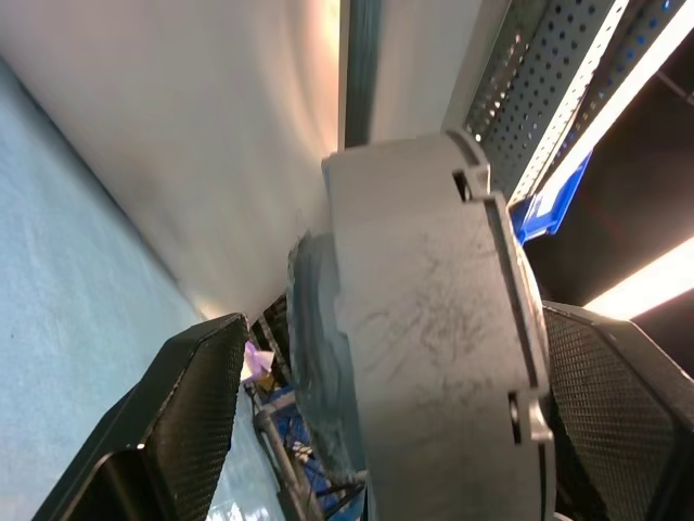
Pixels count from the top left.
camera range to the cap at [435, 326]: 2.8in
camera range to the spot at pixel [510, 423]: 2.7in
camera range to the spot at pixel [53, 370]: 9.4in
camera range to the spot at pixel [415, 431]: 2.6in
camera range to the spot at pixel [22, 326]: 9.0in
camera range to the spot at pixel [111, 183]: 20.4in
